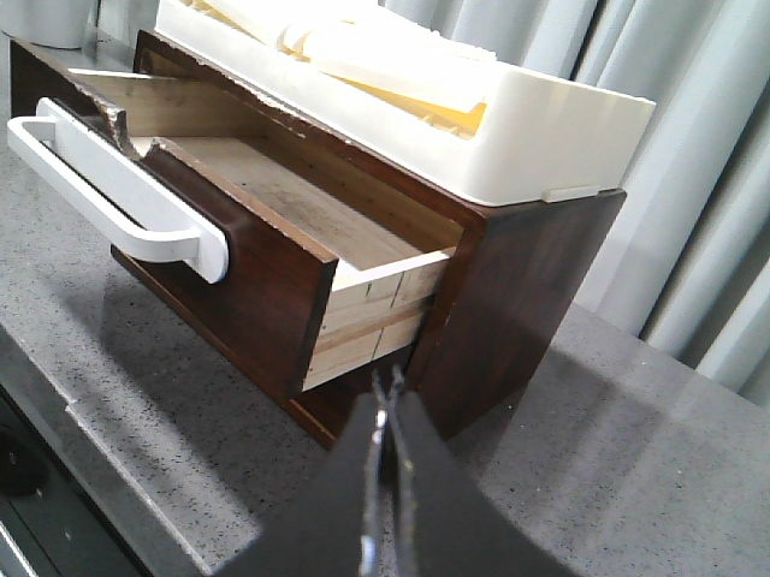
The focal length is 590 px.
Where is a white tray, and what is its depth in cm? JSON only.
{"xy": [555, 138], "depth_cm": 35.4}
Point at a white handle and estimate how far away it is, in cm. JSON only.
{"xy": [188, 239], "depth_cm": 28.8}
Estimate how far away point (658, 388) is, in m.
0.672
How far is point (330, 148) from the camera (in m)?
0.371
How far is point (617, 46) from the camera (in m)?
0.709
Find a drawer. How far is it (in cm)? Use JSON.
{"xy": [335, 259], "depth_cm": 25.5}
